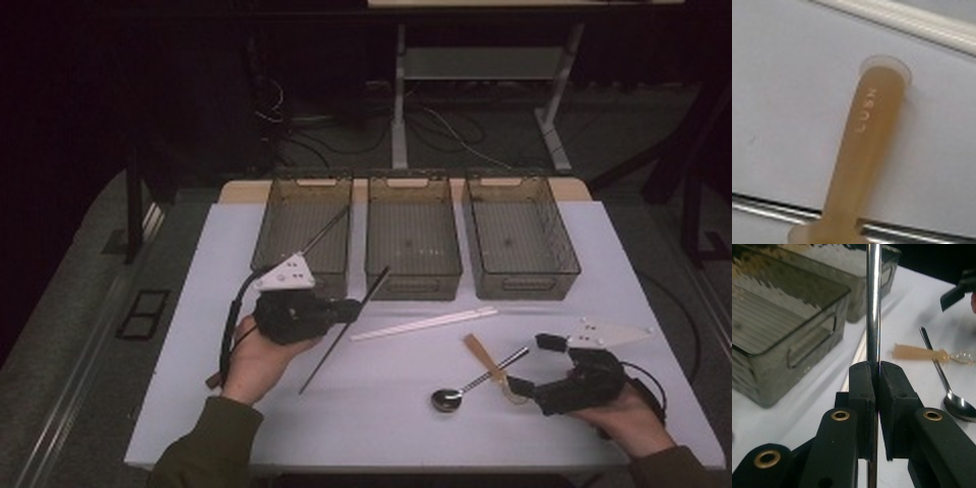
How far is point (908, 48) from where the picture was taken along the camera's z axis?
20.9 centimetres

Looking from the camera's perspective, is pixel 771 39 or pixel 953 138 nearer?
pixel 953 138

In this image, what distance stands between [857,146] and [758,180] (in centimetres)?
3.9

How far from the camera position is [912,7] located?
0.732ft

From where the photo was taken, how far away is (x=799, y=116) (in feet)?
0.617

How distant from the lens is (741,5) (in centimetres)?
24.6

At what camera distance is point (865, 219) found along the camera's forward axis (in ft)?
0.505

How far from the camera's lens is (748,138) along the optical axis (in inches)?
7.22

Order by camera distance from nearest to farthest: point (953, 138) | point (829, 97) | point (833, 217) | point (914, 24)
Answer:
point (833, 217), point (953, 138), point (829, 97), point (914, 24)

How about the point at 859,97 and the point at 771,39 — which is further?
the point at 771,39

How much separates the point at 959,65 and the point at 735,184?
0.104 m

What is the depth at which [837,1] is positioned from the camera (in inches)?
9.23

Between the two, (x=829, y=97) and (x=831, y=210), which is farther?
(x=829, y=97)

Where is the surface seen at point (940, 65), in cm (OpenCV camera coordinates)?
(3.6, -2.4, 20.0)

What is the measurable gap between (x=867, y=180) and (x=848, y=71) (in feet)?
0.198

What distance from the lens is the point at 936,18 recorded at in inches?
8.51

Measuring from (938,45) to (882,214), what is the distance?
0.088 m

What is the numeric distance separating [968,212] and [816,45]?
0.349ft

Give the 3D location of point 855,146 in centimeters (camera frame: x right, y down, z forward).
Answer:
(0.0, 0.9, 16.4)

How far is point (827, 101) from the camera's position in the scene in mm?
192

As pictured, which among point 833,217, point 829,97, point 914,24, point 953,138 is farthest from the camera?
point 914,24

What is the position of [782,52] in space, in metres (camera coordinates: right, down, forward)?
(-0.034, -0.032, 0.217)

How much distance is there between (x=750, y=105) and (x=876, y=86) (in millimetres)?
55
